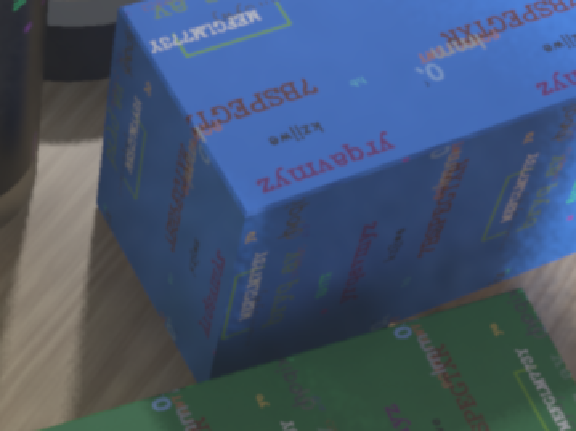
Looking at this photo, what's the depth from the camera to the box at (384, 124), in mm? ~436 mm
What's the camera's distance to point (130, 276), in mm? ~498 mm
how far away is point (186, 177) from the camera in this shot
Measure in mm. ~440 mm
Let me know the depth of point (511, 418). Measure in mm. ~446 mm
